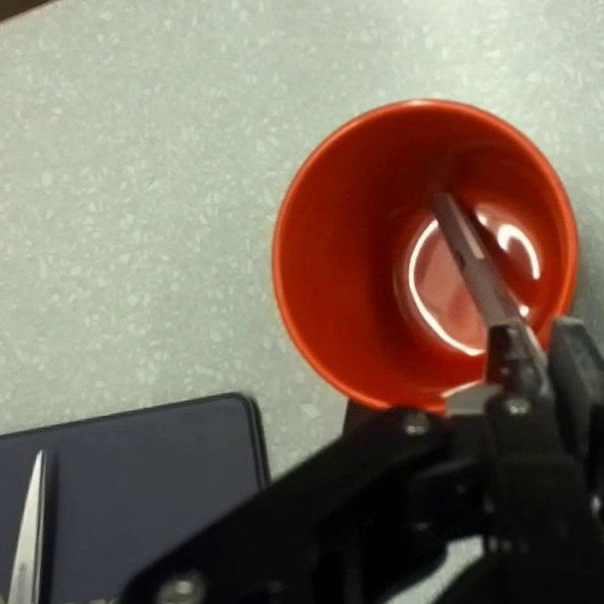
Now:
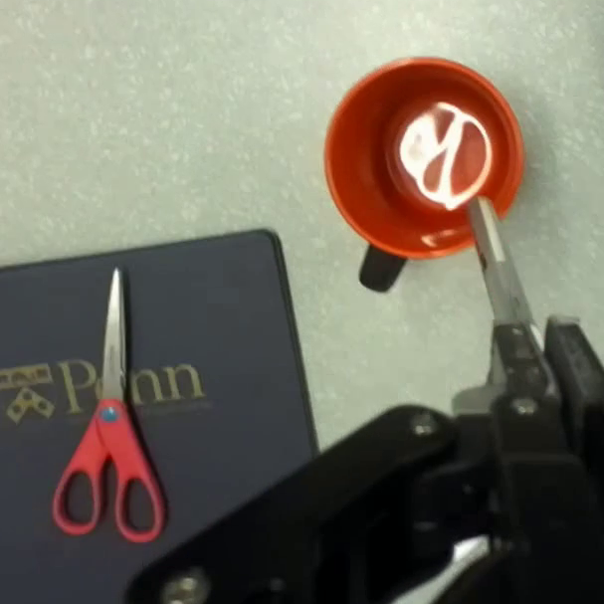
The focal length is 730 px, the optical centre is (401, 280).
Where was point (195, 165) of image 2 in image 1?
[156, 309]
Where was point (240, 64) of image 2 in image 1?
[215, 178]
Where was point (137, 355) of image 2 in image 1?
[58, 576]
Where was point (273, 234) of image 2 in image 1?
[249, 399]
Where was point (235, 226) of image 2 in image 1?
[201, 390]
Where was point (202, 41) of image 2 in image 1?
[172, 154]
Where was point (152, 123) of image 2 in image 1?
[109, 259]
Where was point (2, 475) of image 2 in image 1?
out of view
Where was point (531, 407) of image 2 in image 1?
on the gripper
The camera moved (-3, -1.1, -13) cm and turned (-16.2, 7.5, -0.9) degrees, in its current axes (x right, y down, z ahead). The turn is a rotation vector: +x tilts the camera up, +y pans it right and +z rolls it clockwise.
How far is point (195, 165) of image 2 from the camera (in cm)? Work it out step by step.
Same point in image 1: (156, 309)
Lens distortion: small
Corrected for the turn = (156, 309) rotated by (16.2, -7.5, 0.9) degrees = (35, 89)
Disparity in x = 35 - 195 = -160 px
Pixels from centre = 35 - 401 = -366 px
Depth = (focal length × move right - pixels from centre × move ahead) / disparity = (730 × (-3) - (-366) × (-13)) / (-160) = (-2190 - 4758) / (-160) = -6948 / (-160) = 43.4 cm
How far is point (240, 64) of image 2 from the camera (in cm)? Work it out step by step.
Same point in image 1: (215, 178)
Lens distortion: small
Corrected for the turn = (215, 178) rotated by (16.2, -7.5, 0.9) degrees = (90, -62)
Disparity in x = 90 - 240 = -150 px
Pixels from centre = 90 - 401 = -311 px
Depth = (focal length × move right - pixels from centre × move ahead) / disparity = (730 × (-3) - (-311) × (-13)) / (-150) = (-2190 - 4043) / (-150) = -6233 / (-150) = 41.6 cm
